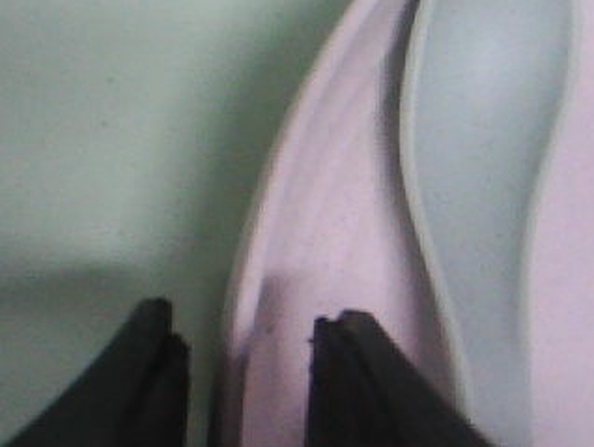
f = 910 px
foreground pick, the spot at (x=241, y=64) vs the tray @ (x=10, y=36): the tray @ (x=10, y=36)
the spot at (x=161, y=68)-the spot at (x=576, y=315) closer to camera: the spot at (x=161, y=68)
the spot at (x=512, y=421) camera distance: 16.8 cm
the spot at (x=163, y=100) z distance from camera: 14.6 cm
